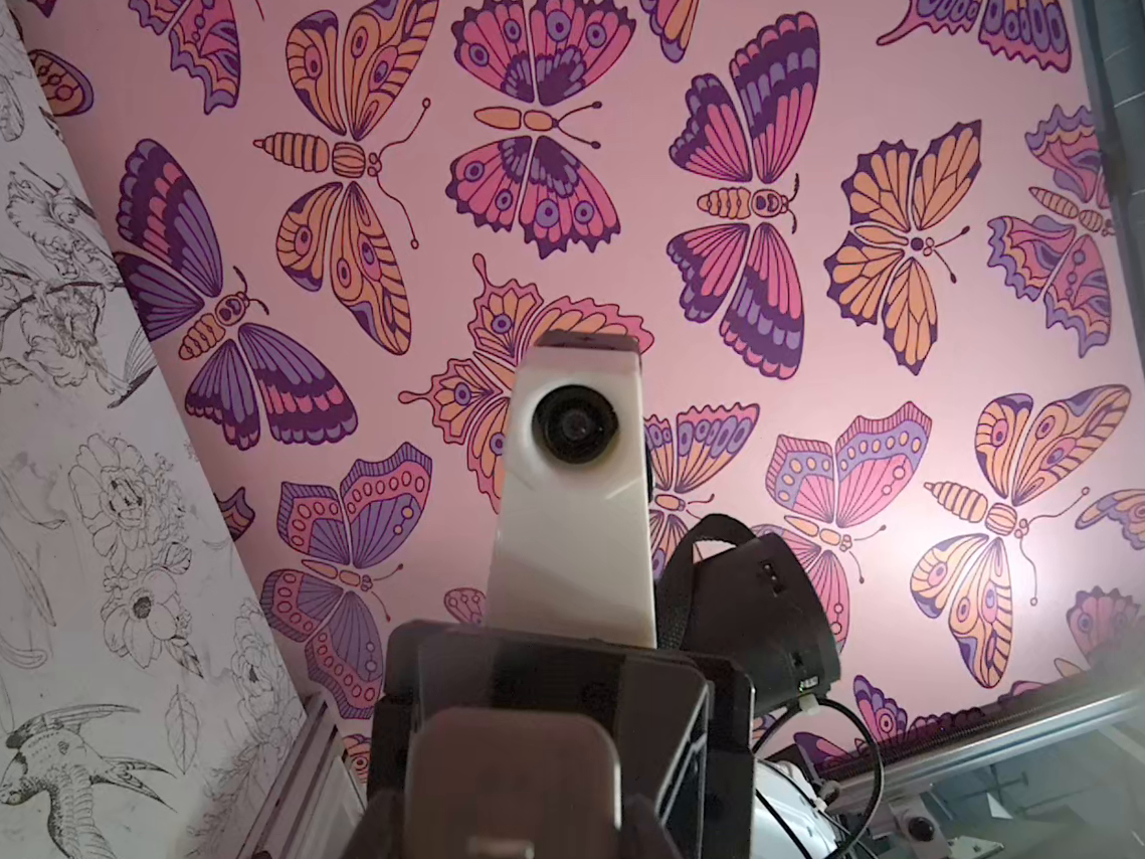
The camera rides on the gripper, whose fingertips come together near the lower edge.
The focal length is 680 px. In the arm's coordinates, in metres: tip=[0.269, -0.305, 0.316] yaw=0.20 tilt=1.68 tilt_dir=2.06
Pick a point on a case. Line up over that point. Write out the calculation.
Case: pixel (520, 799)
Spot straight below the gripper: left of the image
Error right in the image ≈ -0.012 m, after correcting for the viewing angle (in raw pixels, the point is right of the landing spot)
Error up in the image ≈ -0.012 m
Image right, in the arm's axes = (cos(yaw), sin(yaw)) = (cos(0.20), sin(0.20)) = (0.980, 0.199)
Image up, in the arm's axes = (-sin(yaw), cos(yaw)) = (-0.199, 0.980)
Move = error right · image right + error up · image up = -0.012 · (0.980, 0.199) + (-0.012) · (-0.199, 0.980) = (-0.009, -0.014) m
New position = tip + move = (0.269, -0.305) + (-0.009, -0.014) = (0.260, -0.319) m
Distance to move = √((-0.009)² + (-0.014)²) = 0.017 m
Lined up before the move (within 0.02 m)? 0.017 < 0.02, so yes
